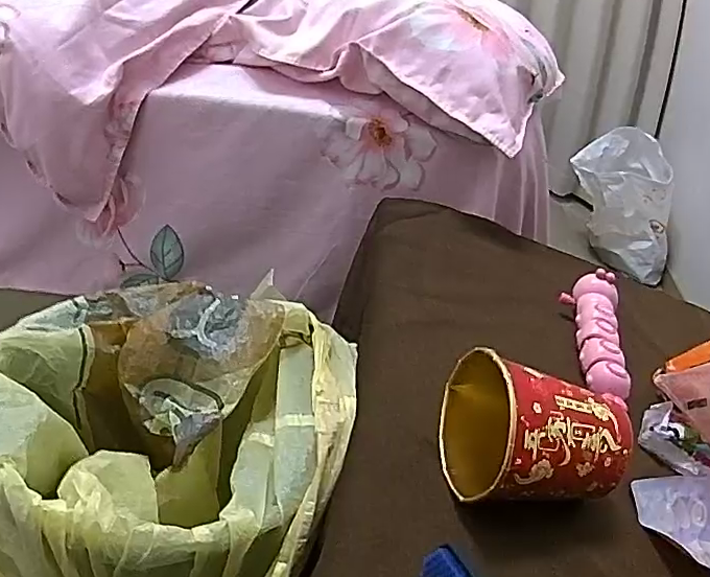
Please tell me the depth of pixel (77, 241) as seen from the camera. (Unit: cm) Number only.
71.8
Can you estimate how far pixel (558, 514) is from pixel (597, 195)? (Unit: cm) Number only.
173.5
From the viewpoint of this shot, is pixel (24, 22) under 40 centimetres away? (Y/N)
N
